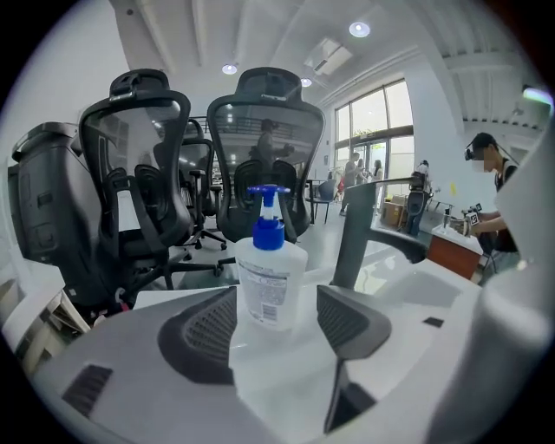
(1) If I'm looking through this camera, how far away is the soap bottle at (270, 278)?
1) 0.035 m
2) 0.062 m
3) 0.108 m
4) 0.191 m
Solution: 3)
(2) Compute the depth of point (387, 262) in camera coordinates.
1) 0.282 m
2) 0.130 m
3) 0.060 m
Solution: 1)
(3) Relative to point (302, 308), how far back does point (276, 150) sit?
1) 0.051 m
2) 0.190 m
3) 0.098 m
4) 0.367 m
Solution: 4)
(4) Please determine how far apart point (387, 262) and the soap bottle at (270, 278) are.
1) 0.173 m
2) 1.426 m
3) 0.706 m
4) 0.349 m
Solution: 4)
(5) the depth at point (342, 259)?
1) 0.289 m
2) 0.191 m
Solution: 2)
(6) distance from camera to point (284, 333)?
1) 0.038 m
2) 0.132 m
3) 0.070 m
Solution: 2)
